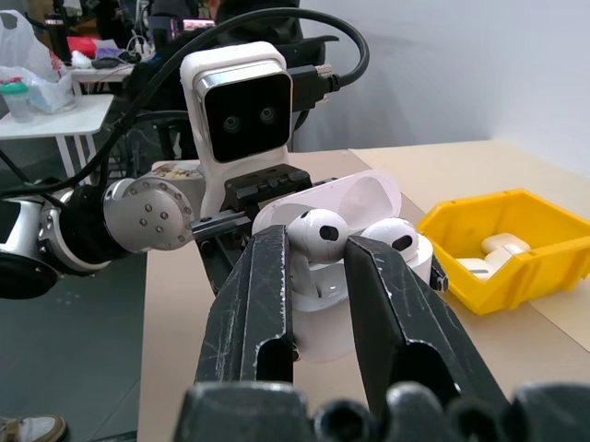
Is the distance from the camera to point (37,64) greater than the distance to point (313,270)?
Yes.

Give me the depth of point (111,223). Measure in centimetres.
About 25.8 cm.

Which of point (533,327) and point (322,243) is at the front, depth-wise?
It looks like point (322,243) is nearer.

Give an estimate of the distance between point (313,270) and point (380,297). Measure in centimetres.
Approximately 4.3 cm.

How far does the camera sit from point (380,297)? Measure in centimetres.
Close to 6.8 cm.

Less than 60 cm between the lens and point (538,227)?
Yes.

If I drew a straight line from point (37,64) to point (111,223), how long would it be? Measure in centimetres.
Approximately 141.5 cm.

